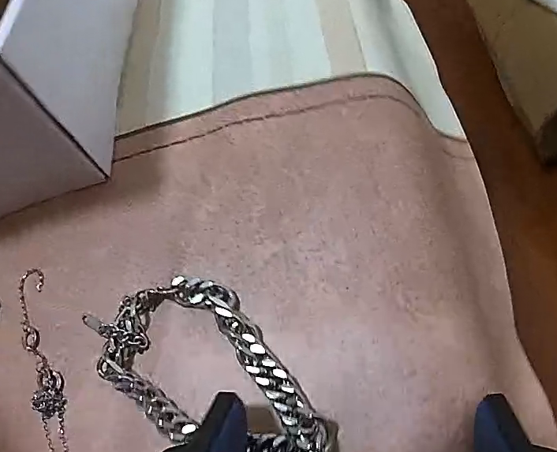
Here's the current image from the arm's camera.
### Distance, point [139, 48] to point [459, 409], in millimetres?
192 mm.

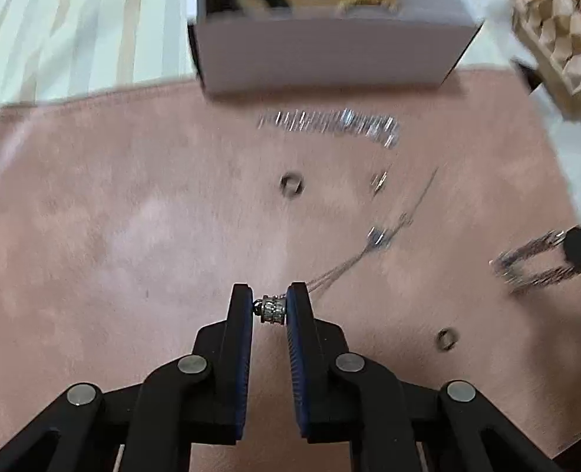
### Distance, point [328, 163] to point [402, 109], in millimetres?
73 mm.

